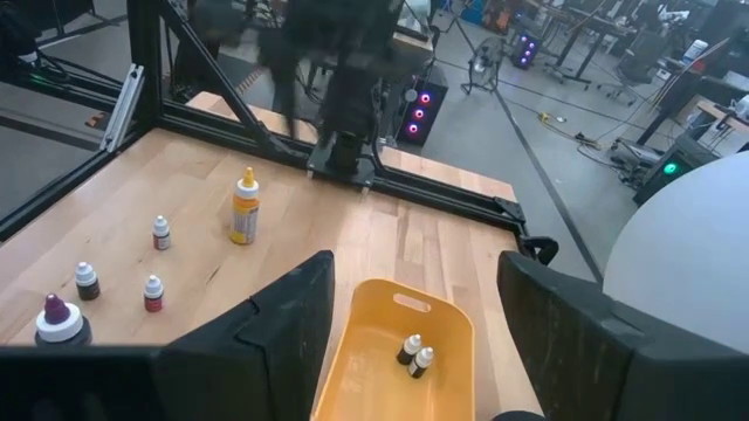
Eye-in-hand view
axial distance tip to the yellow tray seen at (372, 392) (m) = 0.226
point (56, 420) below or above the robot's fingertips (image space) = below
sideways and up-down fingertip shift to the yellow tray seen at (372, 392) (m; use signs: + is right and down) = -0.011, +0.284
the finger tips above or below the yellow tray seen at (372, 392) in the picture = above
